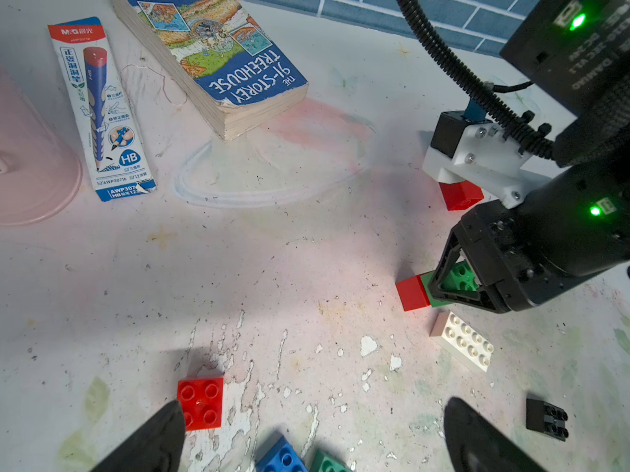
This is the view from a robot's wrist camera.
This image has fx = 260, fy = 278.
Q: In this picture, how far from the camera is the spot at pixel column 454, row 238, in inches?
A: 8.1 in.
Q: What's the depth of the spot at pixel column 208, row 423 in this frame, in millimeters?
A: 180 mm.
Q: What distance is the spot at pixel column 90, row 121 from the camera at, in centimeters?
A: 25.8 cm.
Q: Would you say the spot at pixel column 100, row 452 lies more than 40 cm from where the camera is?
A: No.
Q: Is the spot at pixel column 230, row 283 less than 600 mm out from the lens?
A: Yes.
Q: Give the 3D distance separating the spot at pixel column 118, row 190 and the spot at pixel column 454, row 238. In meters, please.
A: 0.295 m.
